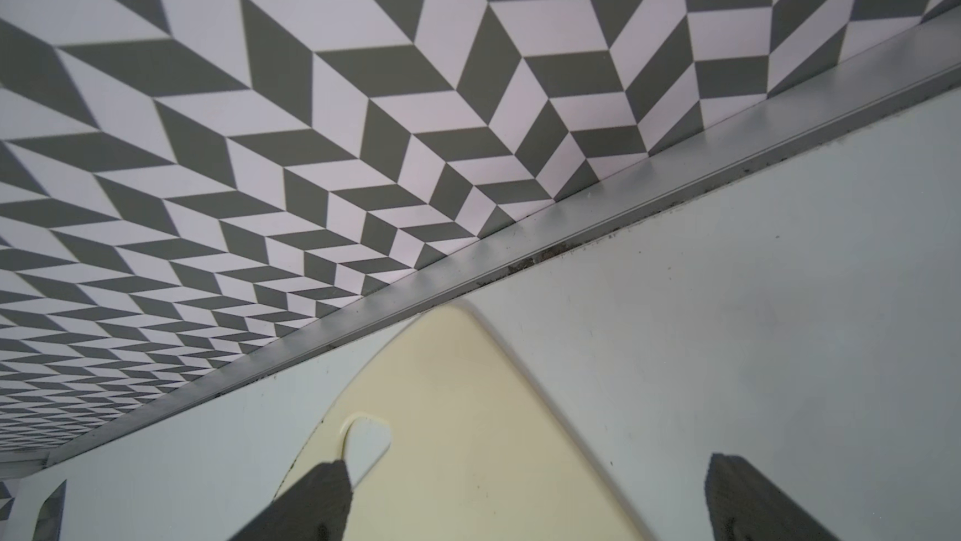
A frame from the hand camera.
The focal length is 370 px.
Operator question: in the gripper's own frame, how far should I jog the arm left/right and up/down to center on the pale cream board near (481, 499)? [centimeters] Left: 0.6 centimeters, down: 8.6 centimeters.
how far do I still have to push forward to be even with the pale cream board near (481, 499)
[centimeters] About 4.6 centimeters.
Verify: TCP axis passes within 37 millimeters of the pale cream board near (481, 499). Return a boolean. False
